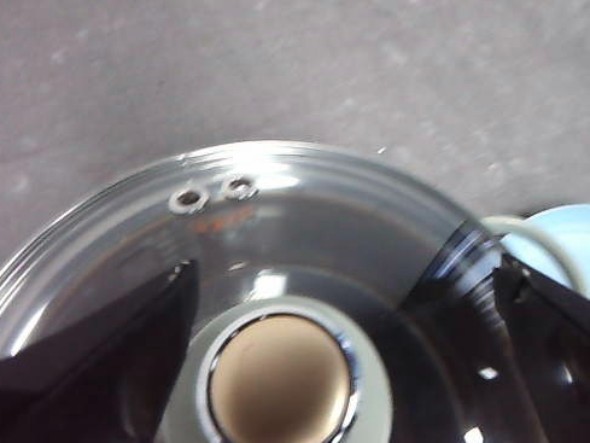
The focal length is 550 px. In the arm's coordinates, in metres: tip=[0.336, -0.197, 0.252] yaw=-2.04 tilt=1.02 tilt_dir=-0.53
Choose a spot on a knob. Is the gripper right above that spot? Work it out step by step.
Knob: pixel (281, 386)
Going straight down, the gripper lands at: (336, 364)
Error right in the image ≈ -0.016 m
Error up in the image ≈ -0.007 m
Image right, in the arm's axes = (cos(yaw), sin(yaw)) = (cos(-2.04), sin(-2.04)) = (-0.452, -0.892)
Image up, in the arm's axes = (-sin(yaw), cos(yaw)) = (0.892, -0.452)
Move = error right × image right + error up × image up = -0.016 × (-0.452, -0.892) + (-0.007) × (0.892, -0.452) = (0.001, 0.017) m
Goal = tip + move = (0.336, -0.197) + (0.001, 0.017) = (0.337, -0.180) m
Length of the move = √(0.001² + 0.017²) = 0.017 m
Lined up (within 0.02 m)? 0.017 < 0.02, so yes
